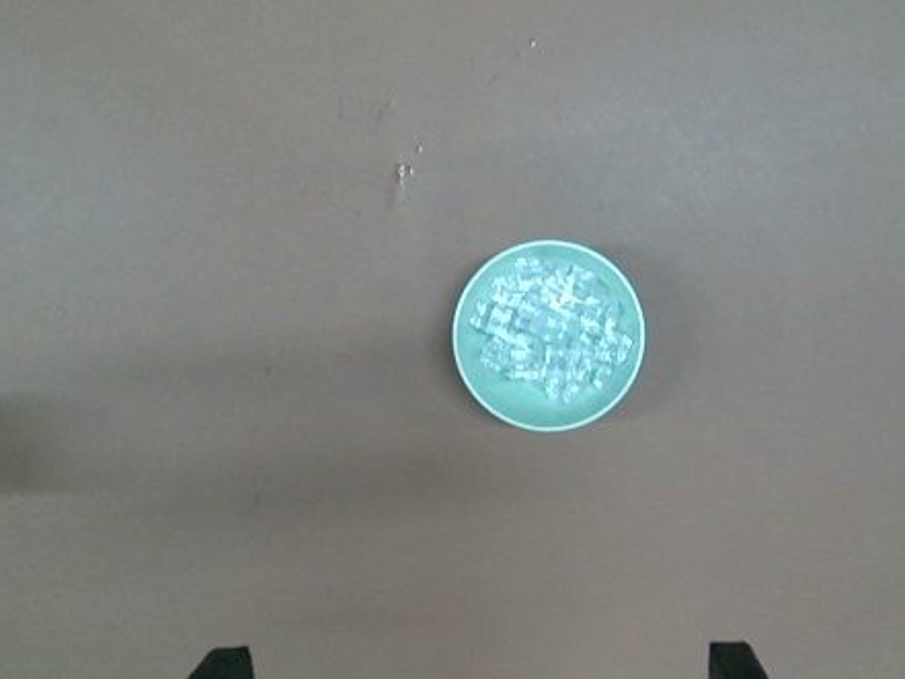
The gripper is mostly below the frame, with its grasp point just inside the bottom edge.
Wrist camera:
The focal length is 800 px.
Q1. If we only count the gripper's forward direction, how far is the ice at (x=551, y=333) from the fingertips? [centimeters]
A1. 42.9 centimeters

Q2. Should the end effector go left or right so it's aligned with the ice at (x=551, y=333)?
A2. right

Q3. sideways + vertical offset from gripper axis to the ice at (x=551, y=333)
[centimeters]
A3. 2.7 centimeters right / 3.8 centimeters up

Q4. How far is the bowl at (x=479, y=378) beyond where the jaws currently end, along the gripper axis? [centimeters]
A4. 42.2 centimeters

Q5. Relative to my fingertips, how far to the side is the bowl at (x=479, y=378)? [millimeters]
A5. 25 millimeters left

